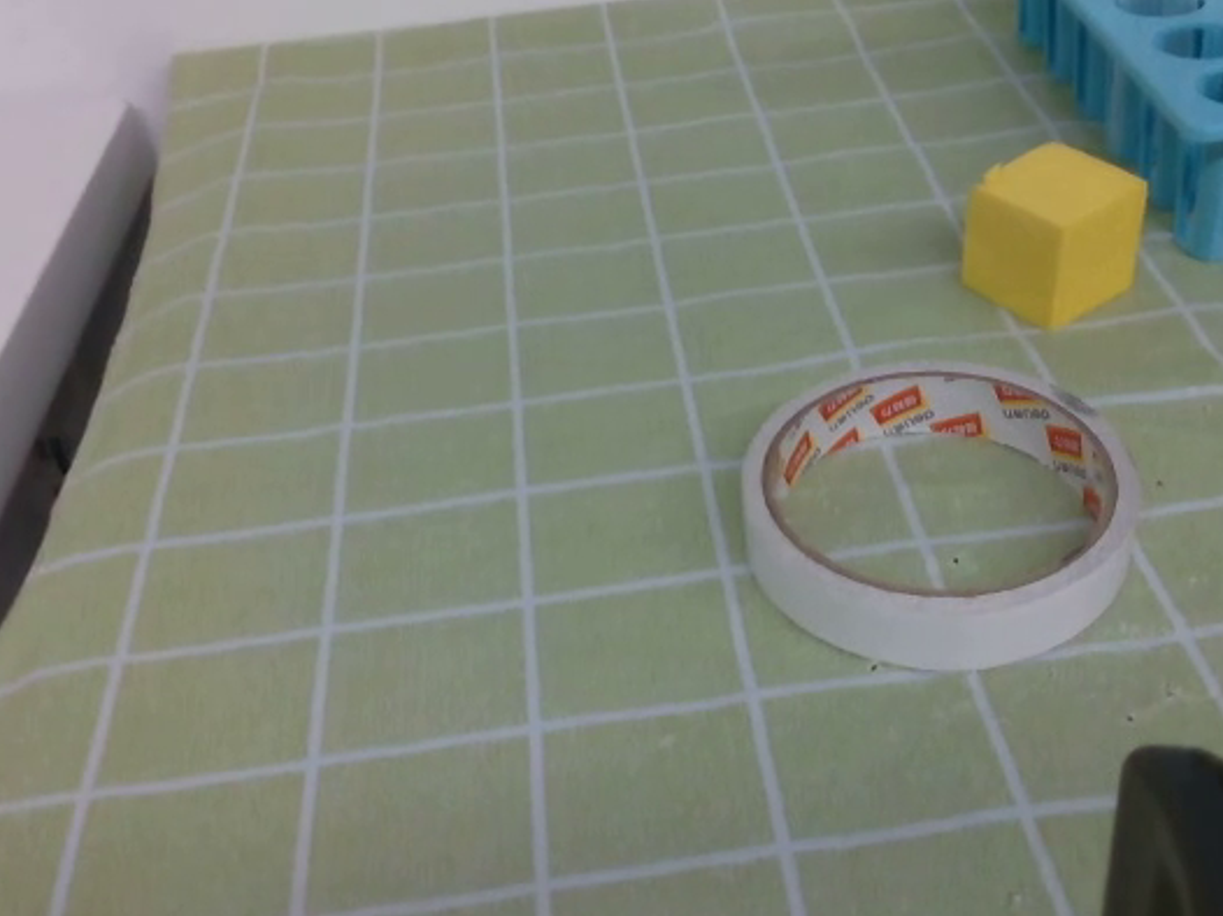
To grasp the yellow cube seen at (x=1056, y=231), the gripper must open about 50 mm.
The distance between the lens and the tape roll seen at (x=940, y=517) is 353 mm.
